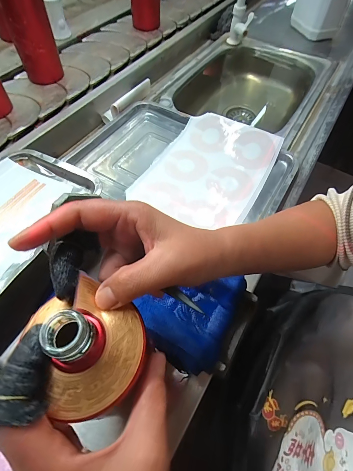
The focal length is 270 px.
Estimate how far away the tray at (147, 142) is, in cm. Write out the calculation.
Edge pixels: (81, 146), (292, 180)
True size: about 40.1 cm
Size in the image = sqrt((292 - 81)^2 + (180 - 146)^2) = 214 px
Depth = focal length * true size / size in the image = 270 * 40.1 / 214 = 50.6 cm
